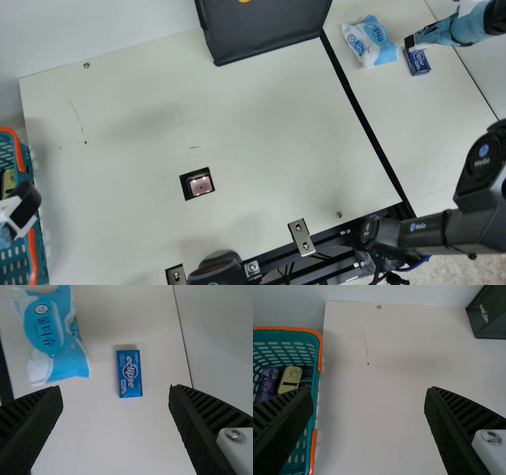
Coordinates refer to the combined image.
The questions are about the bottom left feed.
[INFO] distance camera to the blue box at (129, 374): 24.6 cm
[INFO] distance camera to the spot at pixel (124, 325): 26.4 cm
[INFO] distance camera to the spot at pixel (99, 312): 25.7 cm
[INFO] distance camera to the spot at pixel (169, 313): 27.7 cm
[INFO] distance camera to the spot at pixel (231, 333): 18.7 cm
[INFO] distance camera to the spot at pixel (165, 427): 27.5 cm
